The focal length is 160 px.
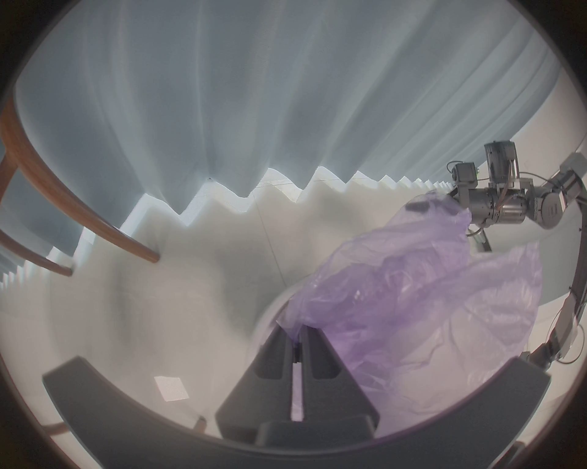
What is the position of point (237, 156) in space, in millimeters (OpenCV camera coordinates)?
(-121, -169, 313)

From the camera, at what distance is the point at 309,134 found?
35.5 cm

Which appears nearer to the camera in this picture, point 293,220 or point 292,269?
point 292,269

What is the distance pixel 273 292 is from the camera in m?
0.39

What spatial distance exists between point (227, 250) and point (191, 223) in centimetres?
13.5

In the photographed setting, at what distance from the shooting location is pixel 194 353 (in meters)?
0.28

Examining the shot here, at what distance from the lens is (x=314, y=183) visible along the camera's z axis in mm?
599

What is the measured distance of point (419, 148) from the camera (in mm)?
545

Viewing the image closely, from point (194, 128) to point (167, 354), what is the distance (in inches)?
20.31

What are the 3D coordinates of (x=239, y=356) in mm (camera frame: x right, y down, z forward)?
(-123, 286, 302)

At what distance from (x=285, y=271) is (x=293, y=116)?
403 mm

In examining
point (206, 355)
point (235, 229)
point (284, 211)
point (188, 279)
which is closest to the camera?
point (206, 355)

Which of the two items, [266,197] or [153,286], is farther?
[266,197]

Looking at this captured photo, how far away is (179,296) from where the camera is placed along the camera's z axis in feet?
1.05

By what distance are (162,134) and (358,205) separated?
65.3cm

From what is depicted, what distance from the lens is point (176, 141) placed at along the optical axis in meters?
0.24

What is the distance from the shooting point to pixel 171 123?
0.664 ft

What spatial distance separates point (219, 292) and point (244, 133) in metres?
0.36

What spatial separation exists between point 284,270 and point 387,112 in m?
0.54

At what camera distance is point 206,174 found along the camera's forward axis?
1.344 ft

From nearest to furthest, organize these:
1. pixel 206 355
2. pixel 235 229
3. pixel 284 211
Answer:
pixel 206 355 → pixel 235 229 → pixel 284 211

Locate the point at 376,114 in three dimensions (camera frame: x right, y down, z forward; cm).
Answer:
(24.4, -35.1, 35.8)

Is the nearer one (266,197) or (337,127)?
(337,127)
